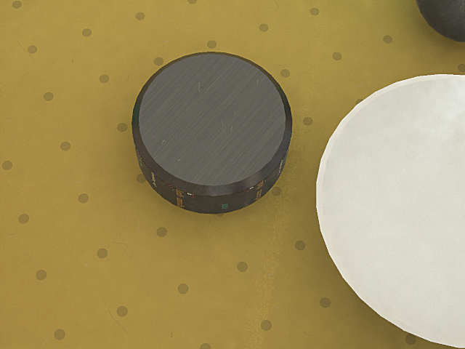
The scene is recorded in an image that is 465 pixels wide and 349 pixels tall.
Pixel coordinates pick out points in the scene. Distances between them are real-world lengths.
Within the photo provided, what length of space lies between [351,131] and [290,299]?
94 mm

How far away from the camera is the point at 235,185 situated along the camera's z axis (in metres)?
0.415

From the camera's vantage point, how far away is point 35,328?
41.8 cm

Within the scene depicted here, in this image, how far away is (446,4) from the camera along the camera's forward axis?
1.468 feet

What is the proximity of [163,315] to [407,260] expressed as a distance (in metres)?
0.132

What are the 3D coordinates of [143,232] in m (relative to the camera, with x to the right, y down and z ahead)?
(-0.048, 0.031, 0.439)

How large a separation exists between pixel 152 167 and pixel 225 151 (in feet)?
0.127

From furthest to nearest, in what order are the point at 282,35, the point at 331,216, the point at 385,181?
1. the point at 282,35
2. the point at 385,181
3. the point at 331,216

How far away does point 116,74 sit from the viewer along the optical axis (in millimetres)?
476

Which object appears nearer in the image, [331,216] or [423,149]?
[331,216]

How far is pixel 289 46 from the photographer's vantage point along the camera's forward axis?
0.487m

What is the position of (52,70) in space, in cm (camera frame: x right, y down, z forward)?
(-10.5, -6.1, 47.6)

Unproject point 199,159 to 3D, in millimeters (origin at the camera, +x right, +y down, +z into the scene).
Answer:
(-17, -8, 419)

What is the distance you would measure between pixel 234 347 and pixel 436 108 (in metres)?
0.169

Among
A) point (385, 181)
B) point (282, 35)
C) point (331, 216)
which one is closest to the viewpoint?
point (331, 216)

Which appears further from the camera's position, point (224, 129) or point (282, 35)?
point (282, 35)

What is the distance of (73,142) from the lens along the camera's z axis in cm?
45.9

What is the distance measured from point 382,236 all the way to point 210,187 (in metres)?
0.099

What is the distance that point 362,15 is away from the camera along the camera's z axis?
0.497m

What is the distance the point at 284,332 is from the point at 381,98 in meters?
0.132

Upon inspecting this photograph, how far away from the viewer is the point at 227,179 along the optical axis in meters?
0.415

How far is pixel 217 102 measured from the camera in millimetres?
432

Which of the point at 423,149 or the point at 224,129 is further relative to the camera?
the point at 423,149
